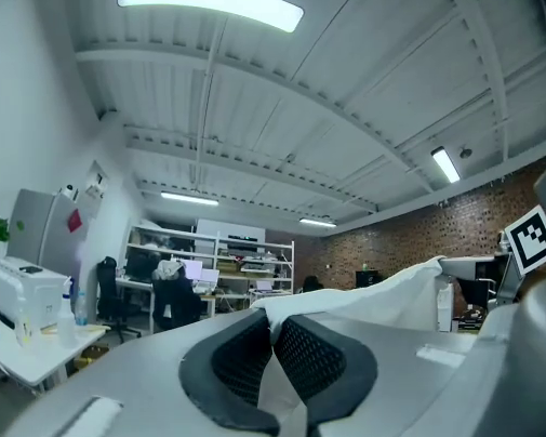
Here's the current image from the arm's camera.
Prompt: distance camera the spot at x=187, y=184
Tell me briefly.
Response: Maybe 329 cm.

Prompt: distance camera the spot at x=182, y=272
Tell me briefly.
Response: Maybe 176 cm.

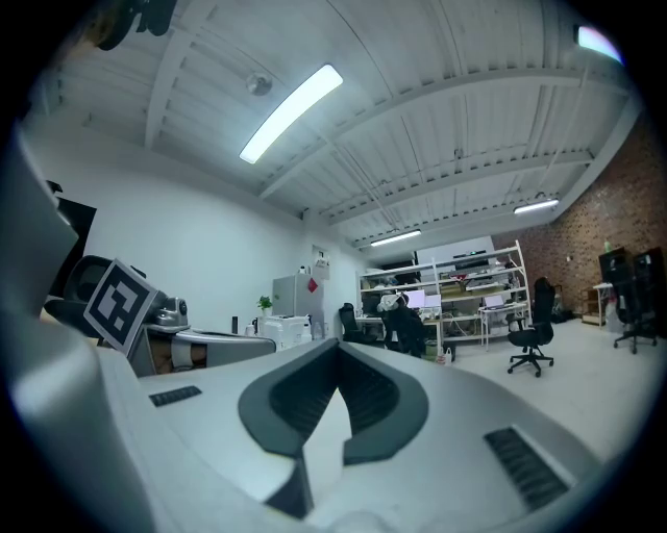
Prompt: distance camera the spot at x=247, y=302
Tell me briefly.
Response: Maybe 179 cm.

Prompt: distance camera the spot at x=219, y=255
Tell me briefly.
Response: Maybe 160 cm.

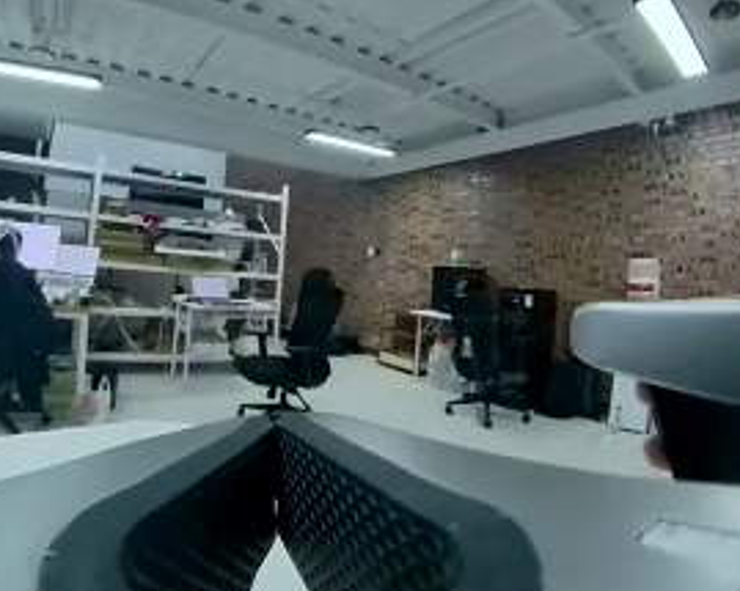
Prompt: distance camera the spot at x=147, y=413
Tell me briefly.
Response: Maybe 258 cm.

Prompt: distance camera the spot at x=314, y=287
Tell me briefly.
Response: Maybe 290 cm.

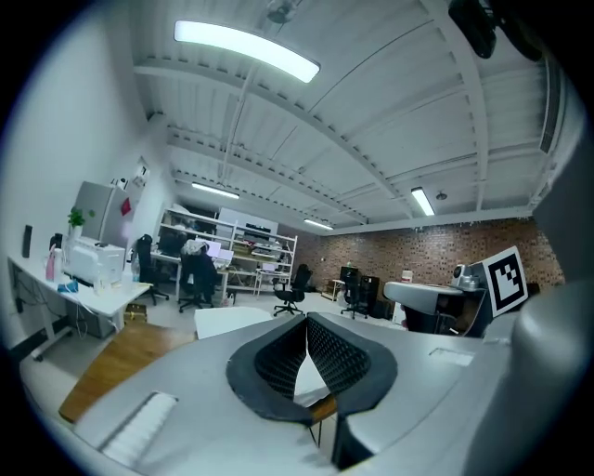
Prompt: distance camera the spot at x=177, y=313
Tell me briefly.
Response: Maybe 161 cm.

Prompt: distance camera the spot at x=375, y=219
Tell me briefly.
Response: Maybe 416 cm.

